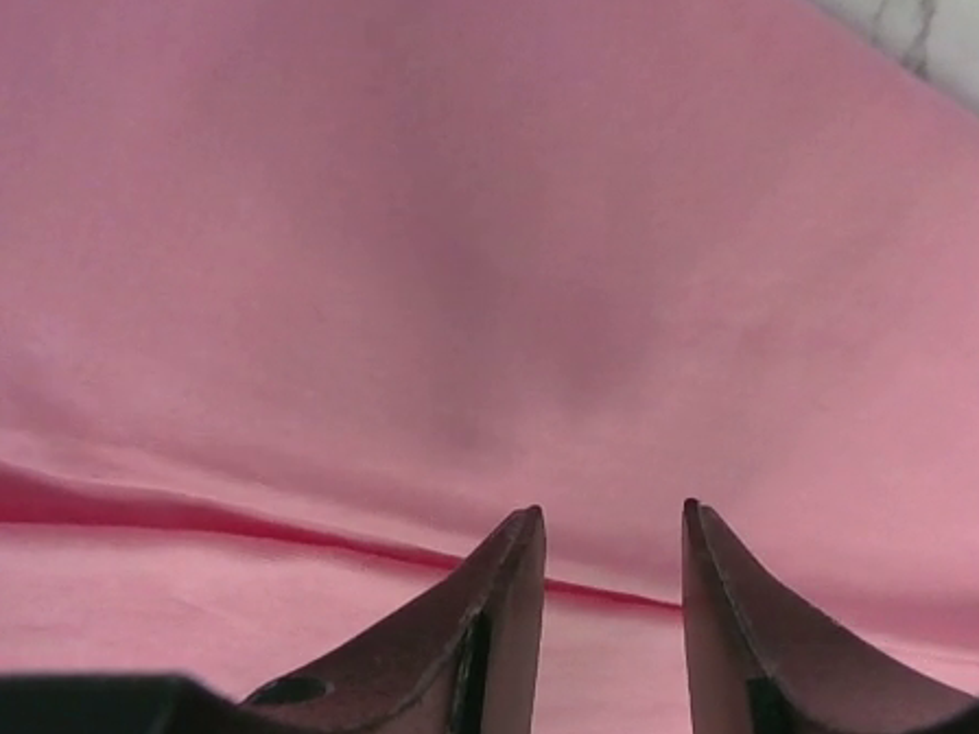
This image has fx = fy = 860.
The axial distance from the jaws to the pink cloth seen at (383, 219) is 2.8 cm.
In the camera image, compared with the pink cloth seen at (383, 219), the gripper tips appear lower.
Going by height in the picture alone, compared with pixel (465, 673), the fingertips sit higher.
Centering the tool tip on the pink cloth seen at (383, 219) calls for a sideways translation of 3.5 cm left.
